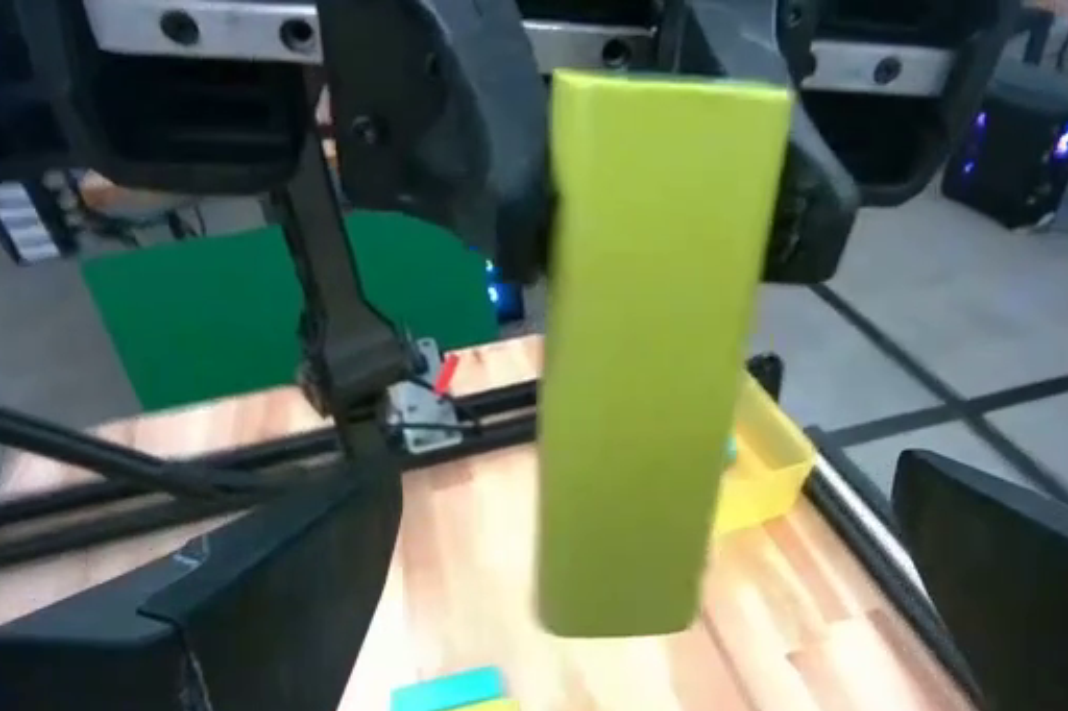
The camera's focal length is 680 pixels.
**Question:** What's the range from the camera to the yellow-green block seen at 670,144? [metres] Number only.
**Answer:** 0.067

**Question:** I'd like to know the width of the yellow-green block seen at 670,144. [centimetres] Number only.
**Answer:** 2.3

